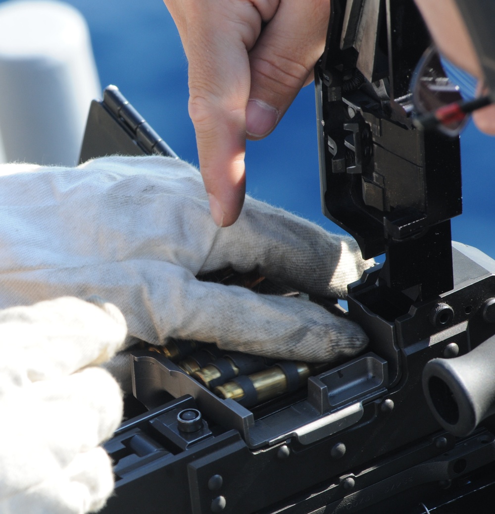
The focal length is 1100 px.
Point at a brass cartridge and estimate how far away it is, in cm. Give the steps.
Position in the image: (268, 383)
Edges: (217, 395), (326, 365)
Apparent size = sqrt((326 - 217)^2 + (395 - 365)^2) = 113 px
Physical size ≈ 5.1 cm
Distance from the camera = focal length * physical size / apparent size = 1100 * 5.1 / 113 = 49.6 cm
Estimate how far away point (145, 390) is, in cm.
51.9
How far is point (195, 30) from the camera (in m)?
0.61
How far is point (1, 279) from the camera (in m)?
0.51
